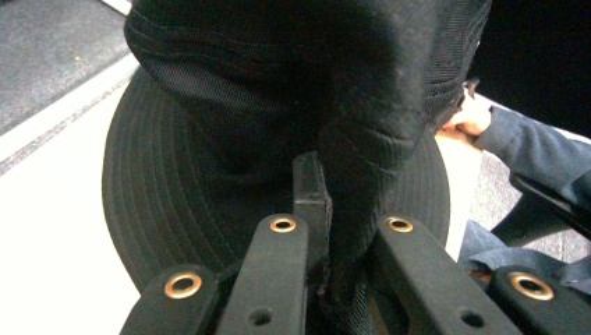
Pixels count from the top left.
<question>How far does the camera sit from the spot at (24, 166)? Report lengths in cm.</question>
<answer>41.9cm</answer>
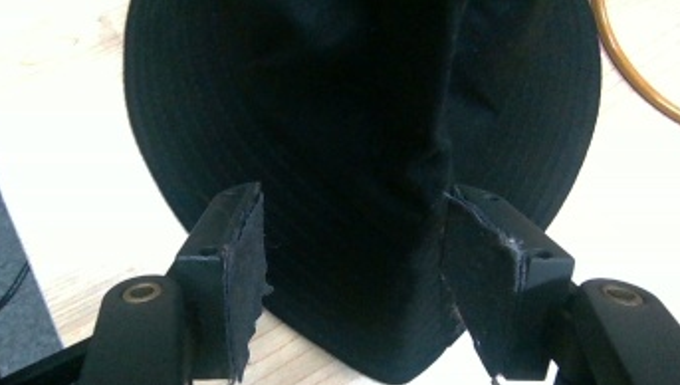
<question>How far does the camera sit from the spot at (530, 290)? Report lengths in cm.</question>
<answer>7.6cm</answer>
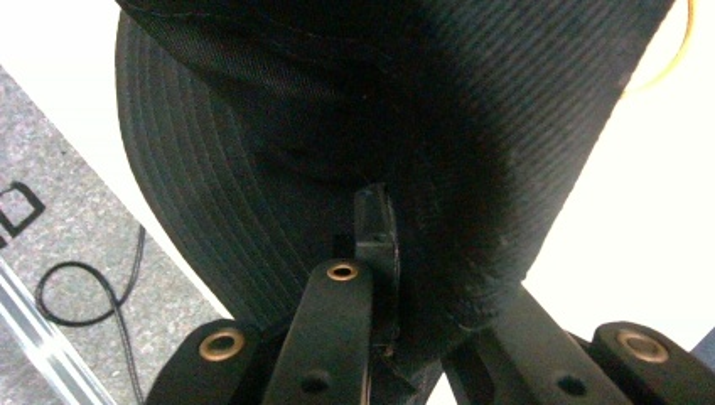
<question>How far does the camera sit from the spot at (88, 85)? Report lengths in cm.</question>
<answer>29.9cm</answer>
